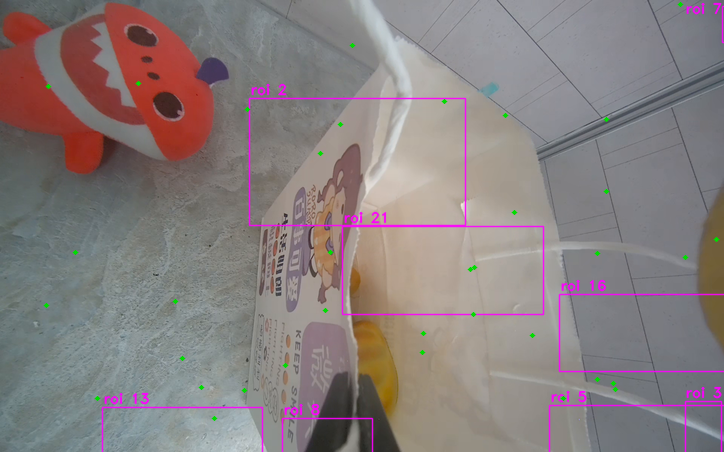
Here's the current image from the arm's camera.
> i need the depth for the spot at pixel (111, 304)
About 9.6 in.
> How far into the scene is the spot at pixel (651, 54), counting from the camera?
About 20.3 in.
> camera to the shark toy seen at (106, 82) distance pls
About 8.1 in.
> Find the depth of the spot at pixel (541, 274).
About 7.2 in.
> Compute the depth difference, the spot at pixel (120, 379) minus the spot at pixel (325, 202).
About 4.1 in.
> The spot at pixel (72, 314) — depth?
About 9.0 in.
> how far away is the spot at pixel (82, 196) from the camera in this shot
About 9.7 in.
